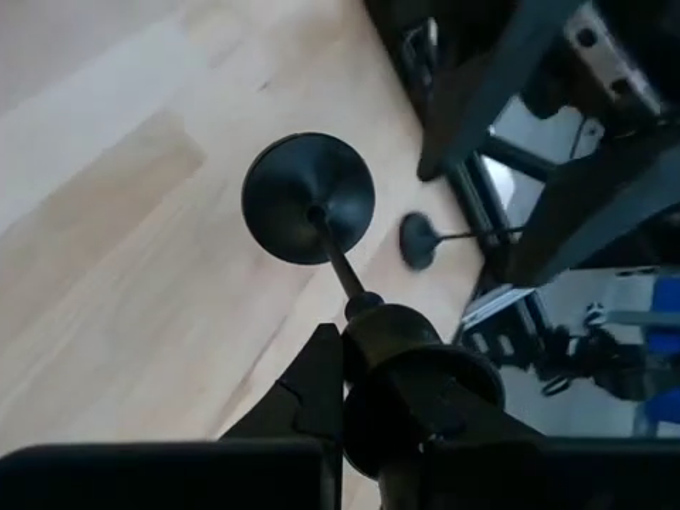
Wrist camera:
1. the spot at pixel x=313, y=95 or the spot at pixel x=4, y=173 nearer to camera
The spot at pixel x=4, y=173 is nearer.
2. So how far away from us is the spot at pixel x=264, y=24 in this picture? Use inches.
Looks like 15.4in.
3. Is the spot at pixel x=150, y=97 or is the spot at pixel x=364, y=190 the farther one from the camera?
The farther one is the spot at pixel x=150, y=97.
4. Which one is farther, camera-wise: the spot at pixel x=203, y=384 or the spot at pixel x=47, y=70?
The spot at pixel x=203, y=384 is deeper.
